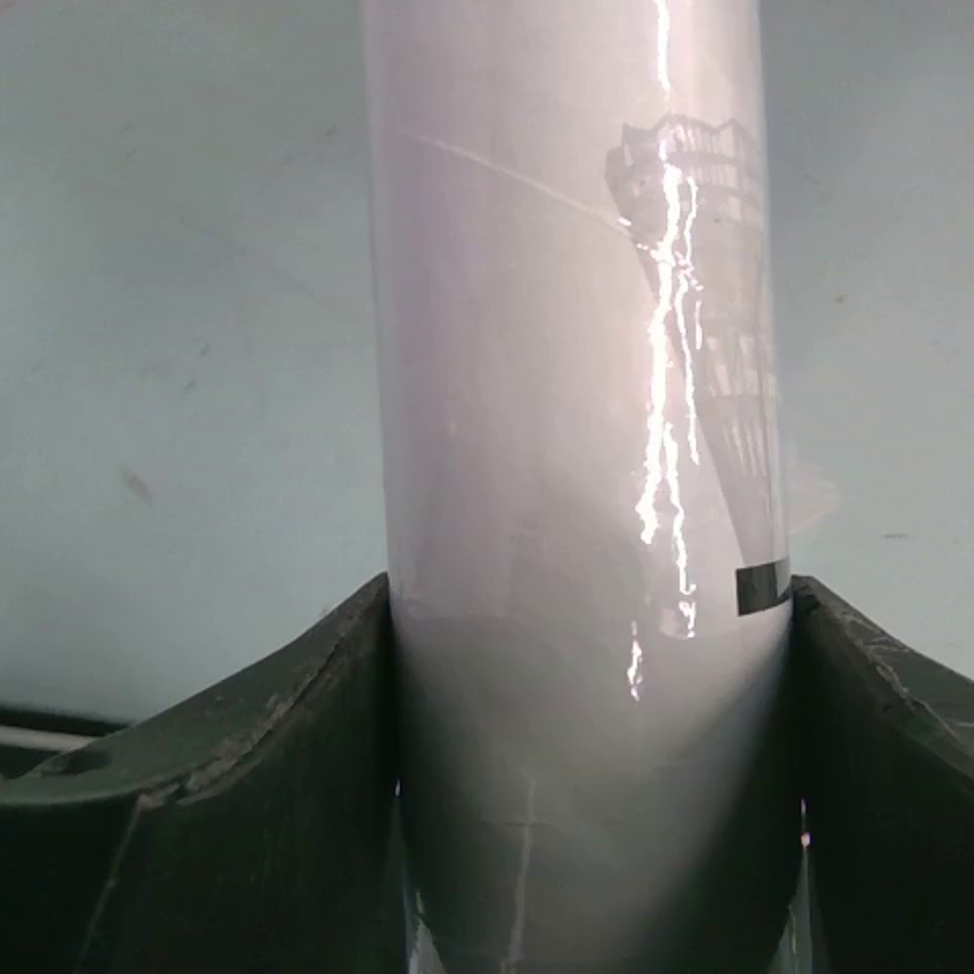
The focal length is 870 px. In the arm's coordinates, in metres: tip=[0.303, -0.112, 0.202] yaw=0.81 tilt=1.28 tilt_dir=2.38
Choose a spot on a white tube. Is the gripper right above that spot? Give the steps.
White tube: pixel (585, 522)
Where the gripper would land: (601, 594)
Gap right in the picture ≈ -0.001 m
Gap up in the picture ≈ -0.004 m
Picture right, in the arm's axes = (cos(yaw), sin(yaw)) = (cos(0.81), sin(0.81)) = (0.689, 0.724)
Picture up, in the arm's axes = (-sin(yaw), cos(yaw)) = (-0.724, 0.689)
Move = gap right × picture right + gap up × picture up = -0.001 × (0.689, 0.724) + (-0.004) × (-0.724, 0.689) = (0.002, -0.003) m
New position = tip + move = (0.303, -0.112) + (0.002, -0.003) = (0.305, -0.115) m
Distance to move = √(0.002² + (-0.003)²) = 0.004 m
Lined up (within 0.02 m)? 0.004 < 0.02, so yes
